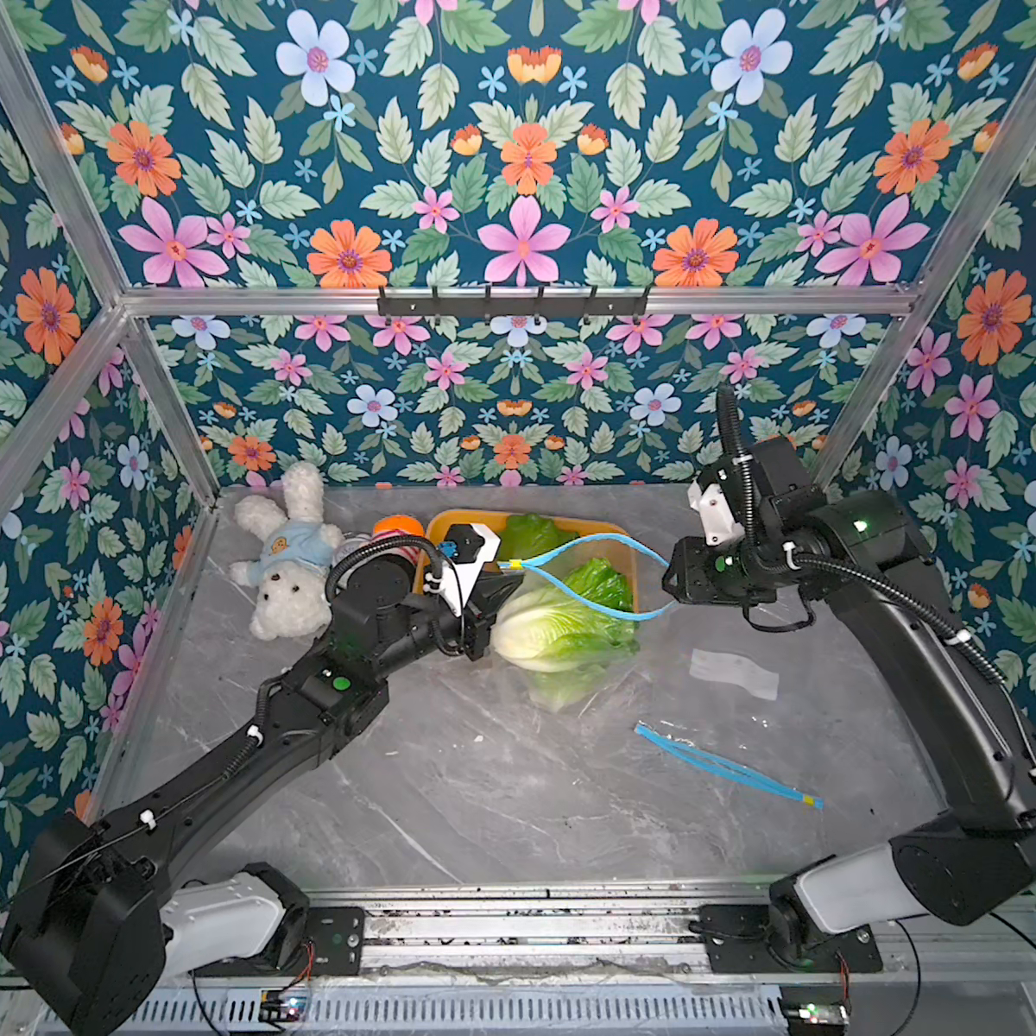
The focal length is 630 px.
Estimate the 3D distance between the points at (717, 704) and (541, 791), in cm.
30.2
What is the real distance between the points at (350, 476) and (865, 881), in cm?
99.9
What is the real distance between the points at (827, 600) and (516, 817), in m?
0.53
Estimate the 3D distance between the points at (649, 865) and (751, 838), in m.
0.14
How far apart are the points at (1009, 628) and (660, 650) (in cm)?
44.7
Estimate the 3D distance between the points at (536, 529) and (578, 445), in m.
0.24
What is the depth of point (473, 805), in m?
0.86
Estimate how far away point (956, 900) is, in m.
0.44
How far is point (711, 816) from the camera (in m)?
0.85
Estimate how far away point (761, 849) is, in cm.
82.4
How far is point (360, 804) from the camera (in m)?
0.86
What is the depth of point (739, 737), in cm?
91.5
